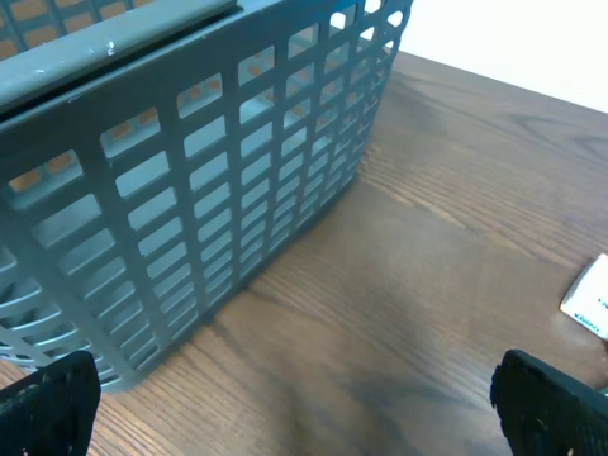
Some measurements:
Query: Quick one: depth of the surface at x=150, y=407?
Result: Around 30.8 cm.
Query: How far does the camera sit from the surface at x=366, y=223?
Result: Around 43.8 cm.
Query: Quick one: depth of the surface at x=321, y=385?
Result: Around 32.7 cm.
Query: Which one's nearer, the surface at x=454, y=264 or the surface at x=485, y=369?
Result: The surface at x=485, y=369.
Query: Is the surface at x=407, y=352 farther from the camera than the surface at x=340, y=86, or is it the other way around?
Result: The surface at x=407, y=352.
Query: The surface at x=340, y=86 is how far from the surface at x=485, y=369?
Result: Around 25.6 cm.
